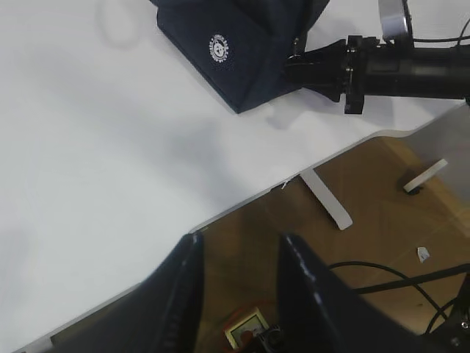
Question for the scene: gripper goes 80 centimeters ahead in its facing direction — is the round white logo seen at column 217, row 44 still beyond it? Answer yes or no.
no
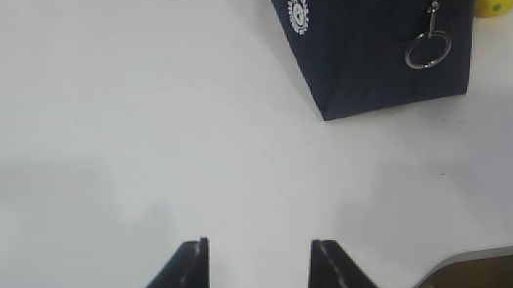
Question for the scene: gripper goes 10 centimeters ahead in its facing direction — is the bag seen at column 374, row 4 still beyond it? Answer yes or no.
yes
